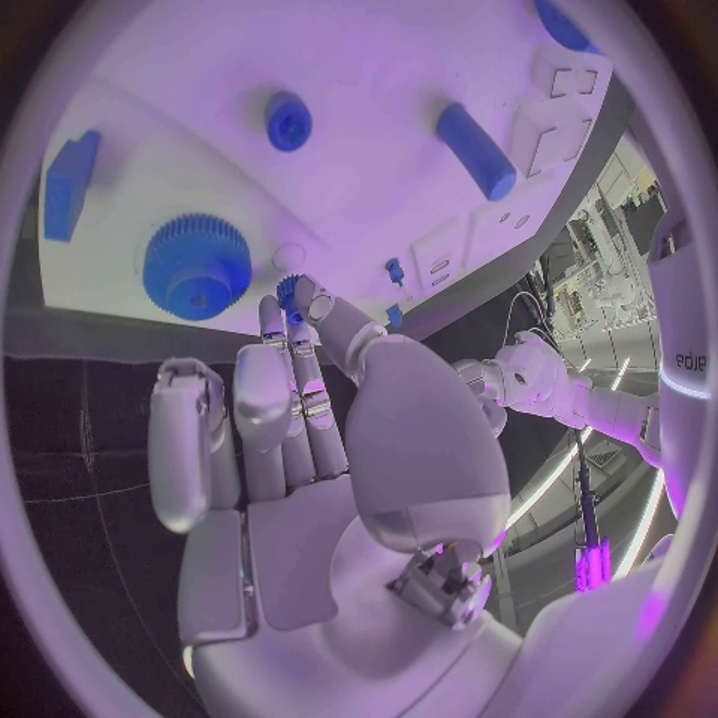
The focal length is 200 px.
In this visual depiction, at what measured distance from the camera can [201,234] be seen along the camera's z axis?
0.236 ft

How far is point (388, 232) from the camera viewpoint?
147 millimetres

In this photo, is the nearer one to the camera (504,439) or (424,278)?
(424,278)

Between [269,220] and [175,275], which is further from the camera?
[269,220]

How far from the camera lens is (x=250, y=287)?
135 millimetres

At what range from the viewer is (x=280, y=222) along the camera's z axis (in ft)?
0.33

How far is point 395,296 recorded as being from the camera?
271mm

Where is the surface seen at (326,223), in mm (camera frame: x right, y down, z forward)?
(-15, -66, 113)

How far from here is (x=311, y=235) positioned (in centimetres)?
12.0

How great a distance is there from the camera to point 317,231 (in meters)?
0.12

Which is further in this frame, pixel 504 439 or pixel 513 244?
pixel 504 439

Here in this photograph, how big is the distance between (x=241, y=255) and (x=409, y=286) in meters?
0.21

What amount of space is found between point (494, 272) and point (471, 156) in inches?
14.97

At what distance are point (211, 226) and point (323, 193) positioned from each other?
0.06m

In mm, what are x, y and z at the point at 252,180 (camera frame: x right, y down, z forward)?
(-45, -65, 72)

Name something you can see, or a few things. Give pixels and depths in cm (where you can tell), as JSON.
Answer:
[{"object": "small blue gear", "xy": [292, 289]}, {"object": "larger blue gear", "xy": [198, 265], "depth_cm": 7.7}]

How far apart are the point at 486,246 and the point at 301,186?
0.800 feet

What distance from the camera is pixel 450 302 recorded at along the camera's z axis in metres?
0.42
